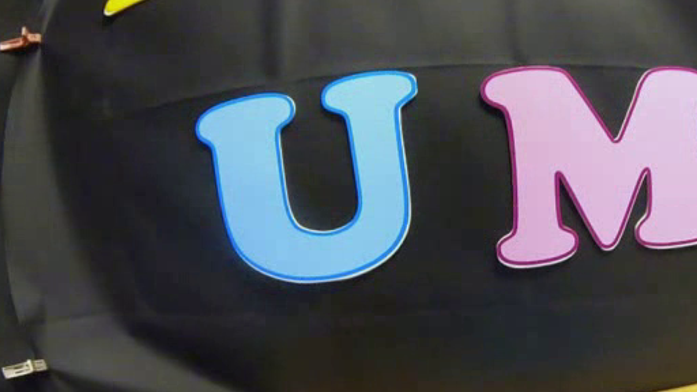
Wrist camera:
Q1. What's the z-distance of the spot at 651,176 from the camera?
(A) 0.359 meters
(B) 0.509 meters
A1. B

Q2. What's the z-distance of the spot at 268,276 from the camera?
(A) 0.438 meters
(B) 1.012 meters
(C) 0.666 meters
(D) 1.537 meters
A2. C

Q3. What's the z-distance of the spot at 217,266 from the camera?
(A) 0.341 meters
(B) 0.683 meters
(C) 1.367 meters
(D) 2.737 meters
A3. B

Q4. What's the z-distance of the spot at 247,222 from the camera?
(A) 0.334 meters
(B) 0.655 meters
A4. B

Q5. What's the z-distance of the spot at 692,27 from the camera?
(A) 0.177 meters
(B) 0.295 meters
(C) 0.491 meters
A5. C

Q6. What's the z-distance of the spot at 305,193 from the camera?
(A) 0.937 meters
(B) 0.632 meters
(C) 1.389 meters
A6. B

